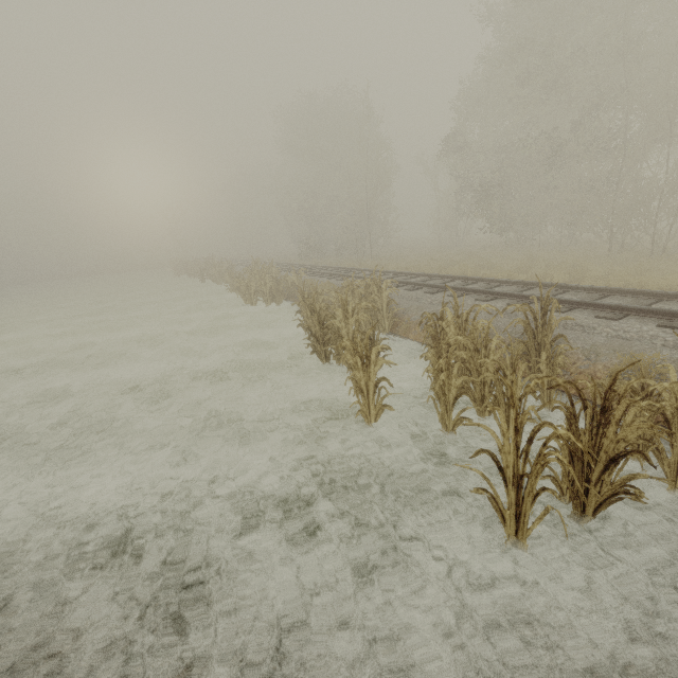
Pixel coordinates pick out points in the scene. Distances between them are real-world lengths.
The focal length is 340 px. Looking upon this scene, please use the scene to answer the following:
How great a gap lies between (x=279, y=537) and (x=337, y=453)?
157 cm

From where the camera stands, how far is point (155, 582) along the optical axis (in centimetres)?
343

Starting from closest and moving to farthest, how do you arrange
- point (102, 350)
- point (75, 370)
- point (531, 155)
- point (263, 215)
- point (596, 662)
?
point (596, 662), point (75, 370), point (102, 350), point (531, 155), point (263, 215)

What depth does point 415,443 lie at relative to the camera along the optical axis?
519cm

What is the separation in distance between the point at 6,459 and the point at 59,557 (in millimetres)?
3351

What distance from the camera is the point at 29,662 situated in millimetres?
2840

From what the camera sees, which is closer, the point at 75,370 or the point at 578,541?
the point at 578,541

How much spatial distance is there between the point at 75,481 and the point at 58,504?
0.49 m

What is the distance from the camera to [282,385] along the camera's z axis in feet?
25.5

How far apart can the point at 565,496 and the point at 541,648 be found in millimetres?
1610

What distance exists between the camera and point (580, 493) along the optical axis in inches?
131

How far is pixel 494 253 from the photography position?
20.1 m

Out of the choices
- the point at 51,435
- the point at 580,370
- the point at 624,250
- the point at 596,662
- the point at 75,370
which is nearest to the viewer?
the point at 596,662

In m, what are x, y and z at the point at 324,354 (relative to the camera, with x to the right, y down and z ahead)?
(-0.34, 0.37, 8.16)

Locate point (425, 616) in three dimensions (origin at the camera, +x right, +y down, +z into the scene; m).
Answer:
(0.74, 2.37, 2.90)

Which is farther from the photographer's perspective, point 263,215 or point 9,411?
point 263,215

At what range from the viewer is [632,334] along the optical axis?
20.2ft

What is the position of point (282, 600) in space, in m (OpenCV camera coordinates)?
(-0.53, 2.42, 3.14)

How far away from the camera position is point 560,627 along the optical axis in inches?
106

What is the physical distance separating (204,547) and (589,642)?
11.8 ft

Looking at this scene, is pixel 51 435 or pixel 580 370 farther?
pixel 51 435
